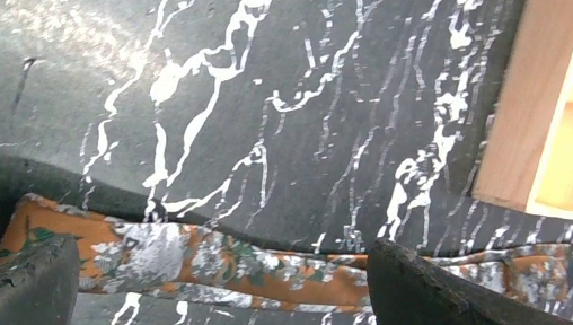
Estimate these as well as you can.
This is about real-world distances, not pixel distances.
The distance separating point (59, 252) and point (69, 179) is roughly 9.9 cm.
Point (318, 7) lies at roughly 29.5 cm from the camera.
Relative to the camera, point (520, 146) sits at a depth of 44.2 cm.
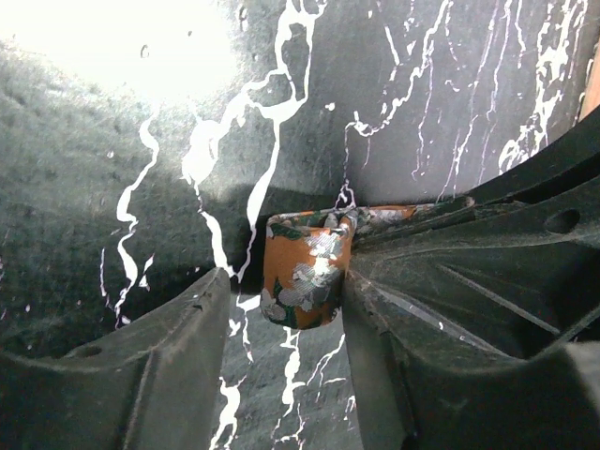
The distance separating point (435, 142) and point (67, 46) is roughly 17.0 cm.
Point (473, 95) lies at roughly 22.2 cm from the camera.
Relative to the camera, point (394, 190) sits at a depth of 20.1 cm.
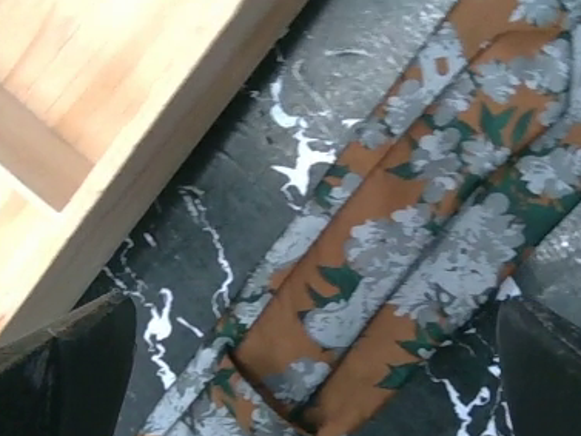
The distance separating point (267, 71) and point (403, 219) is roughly 6.9 cm.
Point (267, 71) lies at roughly 23.3 cm from the camera.
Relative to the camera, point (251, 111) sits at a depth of 23.7 cm.
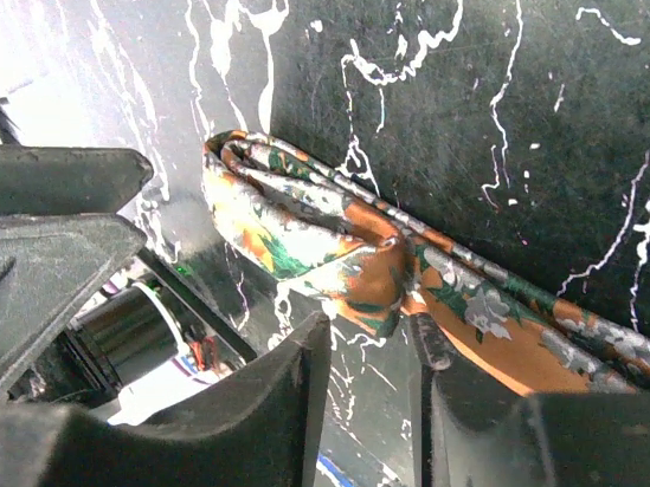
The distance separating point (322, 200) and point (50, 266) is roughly 8.3 cm.
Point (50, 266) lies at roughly 16.4 cm from the camera.
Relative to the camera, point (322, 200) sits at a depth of 16.2 cm.
